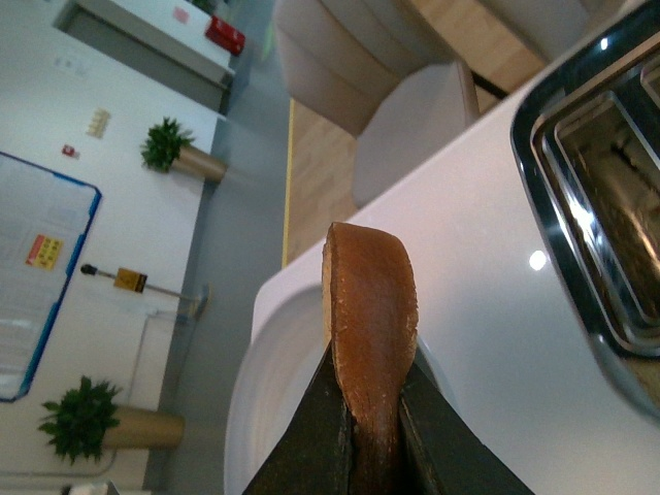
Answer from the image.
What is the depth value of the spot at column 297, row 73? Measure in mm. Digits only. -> 1287
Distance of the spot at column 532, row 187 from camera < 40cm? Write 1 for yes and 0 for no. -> 1
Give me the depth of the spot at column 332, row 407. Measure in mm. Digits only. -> 72
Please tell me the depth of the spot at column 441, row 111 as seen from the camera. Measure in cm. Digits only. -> 113.9
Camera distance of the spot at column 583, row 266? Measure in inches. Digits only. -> 9.1
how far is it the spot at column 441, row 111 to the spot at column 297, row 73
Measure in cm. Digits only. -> 47.1
